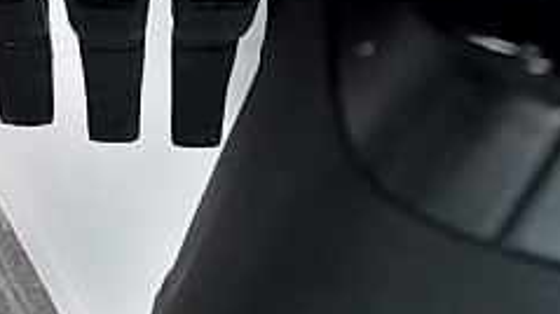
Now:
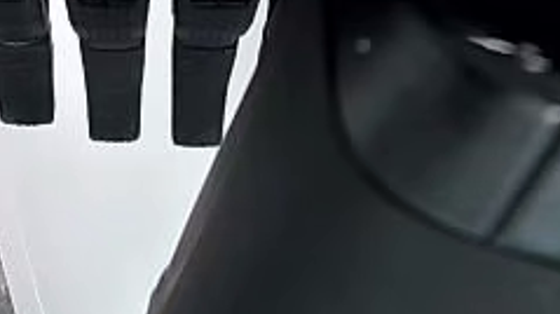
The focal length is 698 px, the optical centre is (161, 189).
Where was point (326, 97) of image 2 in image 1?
on the gripper
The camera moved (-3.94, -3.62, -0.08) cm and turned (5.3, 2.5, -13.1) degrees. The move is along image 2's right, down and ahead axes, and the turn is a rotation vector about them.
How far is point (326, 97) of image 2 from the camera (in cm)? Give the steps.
In image 1: it moves with the camera, so can't triangulate
Estimated depth ≈ 5.0 cm
